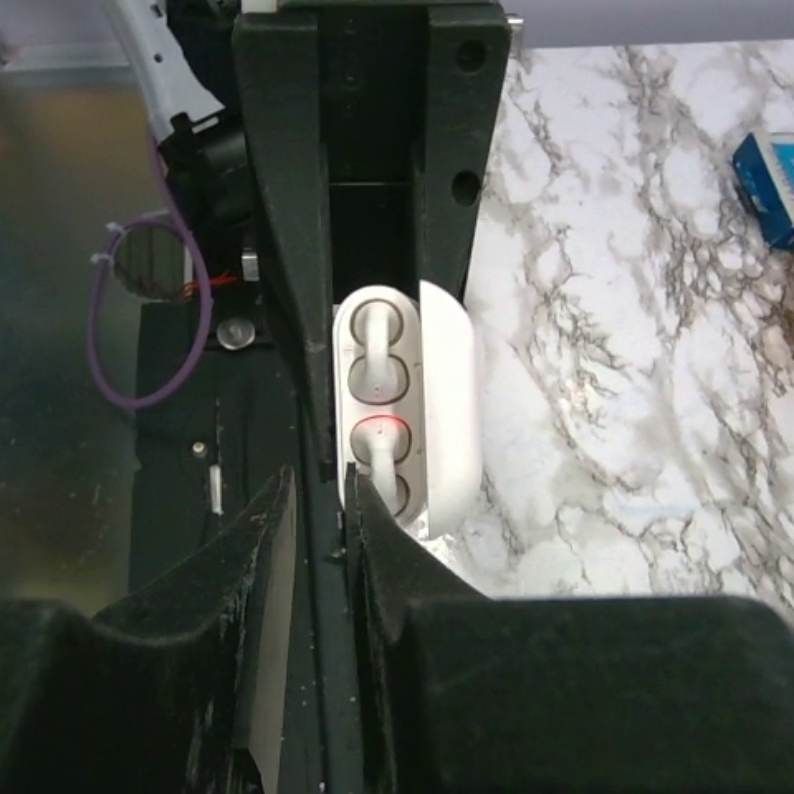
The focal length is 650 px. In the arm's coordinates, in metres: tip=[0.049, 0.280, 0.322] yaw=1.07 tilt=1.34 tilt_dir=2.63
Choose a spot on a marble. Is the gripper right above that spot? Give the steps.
Marble: at (679, 445)
Spot straight below the gripper: (322, 644)
Error right in the image: about 0.272 m
Error up in the image: about 0.140 m
Image right, in the arm's axes = (cos(yaw), sin(yaw)) = (cos(1.07), sin(1.07)) = (0.480, 0.877)
Image up, in the arm's axes = (-sin(yaw), cos(yaw)) = (-0.877, 0.480)
Move = error right * image right + error up * image up = 0.272 * (0.480, 0.877) + 0.140 * (-0.877, 0.480) = (0.008, 0.306) m
Target = tip + move = (0.049, 0.280) + (0.008, 0.306) = (0.057, 0.586) m
Length of the move = sqrt(0.008^2 + 0.306^2) = 0.306 m
Lined up (within 0.02 m)? 0.306 >= 0.02, so no
